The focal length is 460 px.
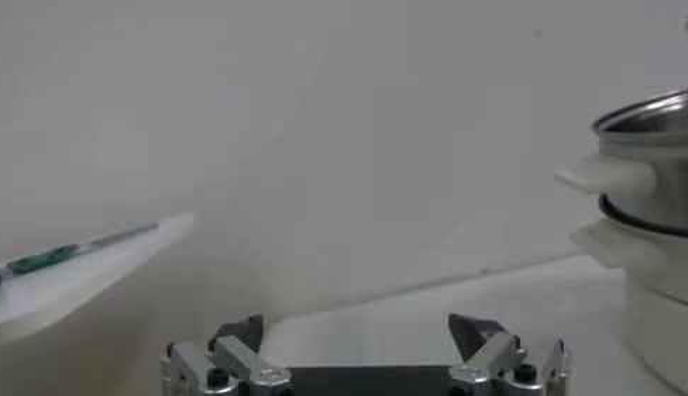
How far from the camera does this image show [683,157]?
302mm

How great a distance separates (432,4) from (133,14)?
1.344ft

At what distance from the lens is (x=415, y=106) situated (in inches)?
25.80

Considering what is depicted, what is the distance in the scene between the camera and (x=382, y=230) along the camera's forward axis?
69.5 centimetres

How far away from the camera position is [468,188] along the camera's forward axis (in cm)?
67.7

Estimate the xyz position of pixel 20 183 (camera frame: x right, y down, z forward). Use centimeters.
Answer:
(-50.0, -2.2, 69.7)

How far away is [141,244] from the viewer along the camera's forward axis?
1.662 feet

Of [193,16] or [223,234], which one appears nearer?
[193,16]

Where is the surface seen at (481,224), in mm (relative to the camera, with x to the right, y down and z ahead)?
(202, 40, 688)

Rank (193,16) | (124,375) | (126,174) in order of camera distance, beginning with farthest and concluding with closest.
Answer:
(124,375)
(126,174)
(193,16)

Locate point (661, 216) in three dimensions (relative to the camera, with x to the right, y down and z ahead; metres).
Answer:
(0.226, 0.013, 0.332)

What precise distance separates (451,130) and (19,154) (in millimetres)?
646

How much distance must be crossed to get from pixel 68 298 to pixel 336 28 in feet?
1.531

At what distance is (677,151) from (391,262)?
447mm

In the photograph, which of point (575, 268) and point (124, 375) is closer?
point (575, 268)

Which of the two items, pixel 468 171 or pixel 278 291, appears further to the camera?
pixel 278 291

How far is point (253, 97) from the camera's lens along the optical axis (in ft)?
2.163

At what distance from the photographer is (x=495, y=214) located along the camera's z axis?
2.243ft

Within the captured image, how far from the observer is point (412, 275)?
70.9cm

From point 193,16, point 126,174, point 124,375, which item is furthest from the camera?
point 124,375

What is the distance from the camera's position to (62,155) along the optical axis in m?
0.686

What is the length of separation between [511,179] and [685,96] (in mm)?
246

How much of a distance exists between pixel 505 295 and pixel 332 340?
0.785 ft
